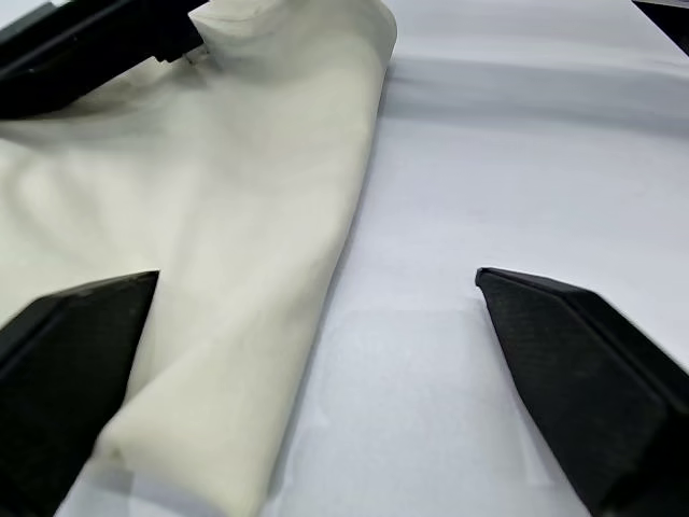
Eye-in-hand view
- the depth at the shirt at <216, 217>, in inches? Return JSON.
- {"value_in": 4.2}
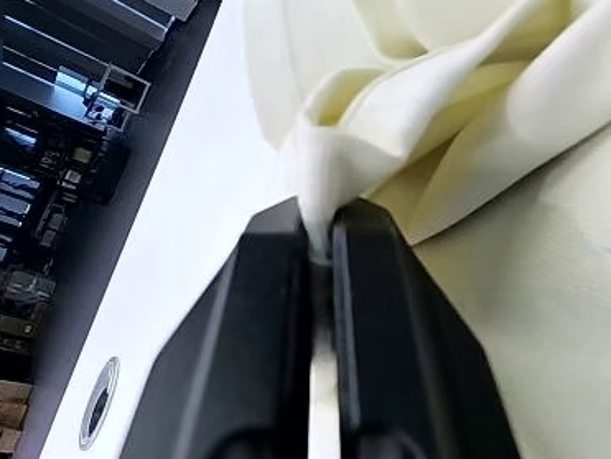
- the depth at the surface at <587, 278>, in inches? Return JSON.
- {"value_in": 3.3}
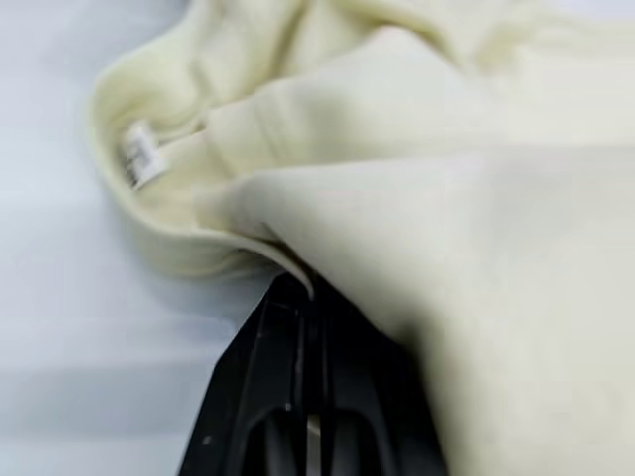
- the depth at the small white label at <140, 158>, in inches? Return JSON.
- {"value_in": 3.4}
